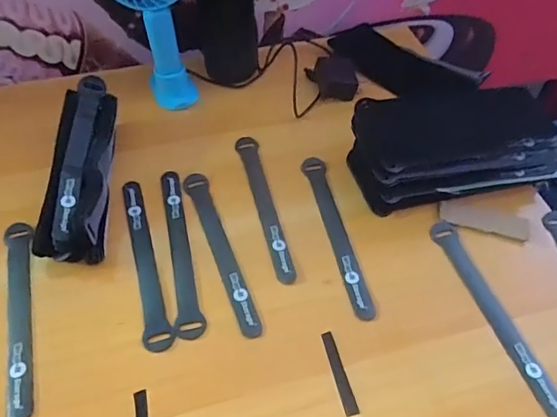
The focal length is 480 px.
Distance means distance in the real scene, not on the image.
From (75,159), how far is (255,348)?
10.87 inches

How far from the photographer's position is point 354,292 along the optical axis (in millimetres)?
451

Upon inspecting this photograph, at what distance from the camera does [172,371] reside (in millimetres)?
408

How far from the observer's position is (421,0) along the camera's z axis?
813 mm

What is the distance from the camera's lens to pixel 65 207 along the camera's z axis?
0.47 meters

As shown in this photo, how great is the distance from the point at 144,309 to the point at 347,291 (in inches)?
7.43

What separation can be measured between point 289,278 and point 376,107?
0.44 meters

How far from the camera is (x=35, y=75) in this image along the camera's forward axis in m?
0.75

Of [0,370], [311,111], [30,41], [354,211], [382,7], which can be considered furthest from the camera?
[382,7]

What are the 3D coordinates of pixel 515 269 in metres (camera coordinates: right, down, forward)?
(0.237, 0.061, 0.482)

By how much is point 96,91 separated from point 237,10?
0.721ft

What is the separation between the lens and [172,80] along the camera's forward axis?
63.8 cm

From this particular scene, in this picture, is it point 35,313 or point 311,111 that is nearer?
point 35,313

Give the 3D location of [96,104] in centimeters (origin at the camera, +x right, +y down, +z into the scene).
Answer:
(-21.0, -12.0, 55.6)

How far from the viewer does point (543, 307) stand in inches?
18.01

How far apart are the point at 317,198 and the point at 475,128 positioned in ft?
1.01

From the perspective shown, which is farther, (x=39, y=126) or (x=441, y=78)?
(x=441, y=78)

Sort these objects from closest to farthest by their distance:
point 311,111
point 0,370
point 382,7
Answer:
point 0,370
point 311,111
point 382,7

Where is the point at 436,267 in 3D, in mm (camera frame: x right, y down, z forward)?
(155, 59, 474)

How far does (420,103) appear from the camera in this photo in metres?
0.76

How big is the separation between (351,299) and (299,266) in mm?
61

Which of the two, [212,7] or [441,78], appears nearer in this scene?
[212,7]

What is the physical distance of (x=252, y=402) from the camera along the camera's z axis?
0.40 meters
